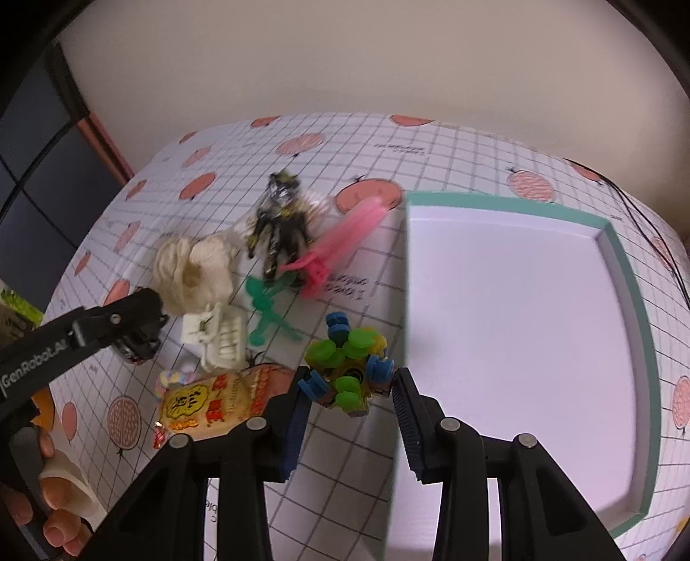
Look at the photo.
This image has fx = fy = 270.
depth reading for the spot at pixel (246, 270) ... 23.8 cm.
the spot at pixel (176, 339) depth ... 21.5 cm.
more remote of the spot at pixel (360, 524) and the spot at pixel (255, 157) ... The spot at pixel (255, 157).
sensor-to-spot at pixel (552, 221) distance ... 19.5 cm.
